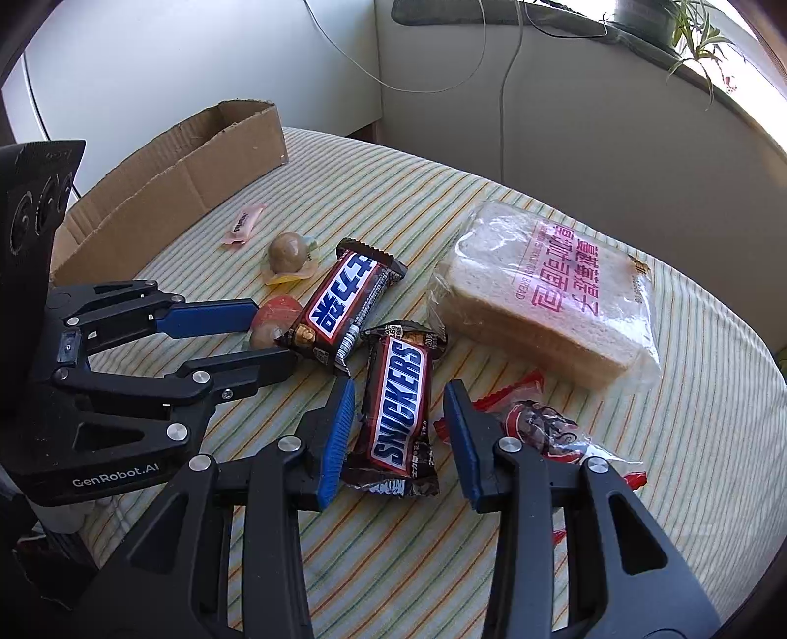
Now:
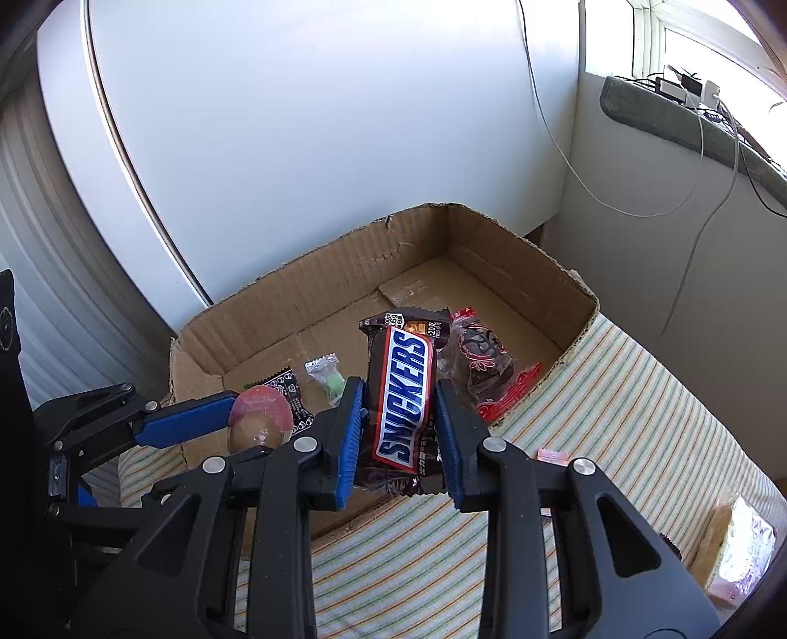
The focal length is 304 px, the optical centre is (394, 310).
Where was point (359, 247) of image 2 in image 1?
[164, 144]
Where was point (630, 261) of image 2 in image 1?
[449, 136]
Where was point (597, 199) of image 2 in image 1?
[407, 93]
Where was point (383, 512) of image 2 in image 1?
[145, 268]
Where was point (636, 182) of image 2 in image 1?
[434, 67]
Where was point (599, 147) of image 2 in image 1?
[399, 50]
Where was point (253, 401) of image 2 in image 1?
moved
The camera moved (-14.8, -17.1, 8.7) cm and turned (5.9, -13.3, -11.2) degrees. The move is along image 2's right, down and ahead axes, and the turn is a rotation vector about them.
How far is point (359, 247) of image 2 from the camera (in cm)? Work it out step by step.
Match in image 1: (164, 144)
Lens distortion: too large to triangulate
Estimated depth ≈ 24.1 cm
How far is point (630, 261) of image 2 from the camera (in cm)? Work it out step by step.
Match in image 1: (449, 136)
Lens distortion: too large to triangulate
Estimated depth ≈ 44.4 cm
